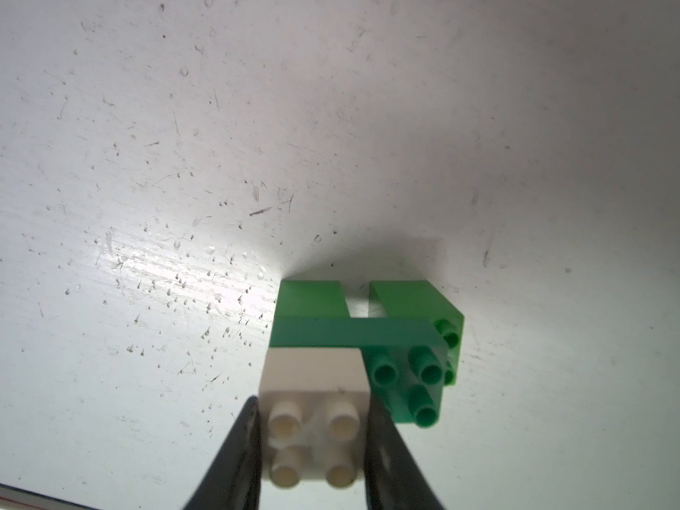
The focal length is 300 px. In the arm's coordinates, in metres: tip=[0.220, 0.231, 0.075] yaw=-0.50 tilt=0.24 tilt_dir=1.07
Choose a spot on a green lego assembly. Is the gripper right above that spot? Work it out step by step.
Green lego assembly: at (402, 347)
Where the gripper would land: (315, 411)
Gap right in the image ≈ 0.032 m
Gap up in the image ≈ 0.013 m
Image right, in the arm's axes = (cos(yaw), sin(yaw)) = (cos(-0.50), sin(-0.50)) = (0.878, -0.479)
Image up, in the arm's axes = (-sin(yaw), cos(yaw)) = (0.479, 0.878)
Move = gap right × image right + gap up × image up = 0.032 × (0.878, -0.479) + 0.013 × (0.479, 0.878) = (0.034, -0.004) m
New position = tip + move = (0.220, 0.231) + (0.034, -0.004) = (0.254, 0.227) m
Distance to move = √(0.034² + (-0.004)²) = 0.034 m
Lined up (within 0.02 m)? 0.034 ≥ 0.02, so no
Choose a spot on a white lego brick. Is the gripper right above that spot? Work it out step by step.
White lego brick: at (314, 382)
Where the gripper would land: (315, 411)
Gap right in the image ≈ -0.001 m
Gap up in the image ≈ 0.018 m
Image right, in the arm's axes = (cos(yaw), sin(yaw)) = (cos(-0.50), sin(-0.50)) = (0.878, -0.479)
Image up, in the arm's axes = (-sin(yaw), cos(yaw)) = (0.479, 0.878)
Move = gap right × image right + gap up × image up = -0.001 × (0.878, -0.479) + 0.018 × (0.479, 0.878) = (0.008, 0.016) m
New position = tip + move = (0.220, 0.231) + (0.008, 0.016) = (0.228, 0.247) m
Distance to move = √(0.008² + 0.016²) = 0.018 m
Lined up (within 0.02 m)? 0.018 < 0.02, so yes
